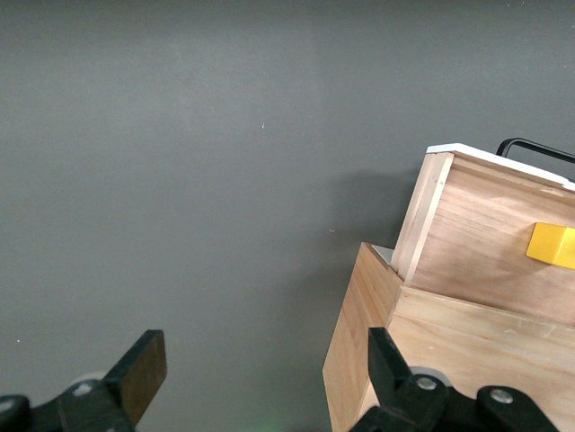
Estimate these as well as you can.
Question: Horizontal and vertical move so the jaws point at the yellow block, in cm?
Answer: right: 34.7 centimetres, up: 0.5 centimetres

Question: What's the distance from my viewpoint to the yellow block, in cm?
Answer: 44.5 centimetres

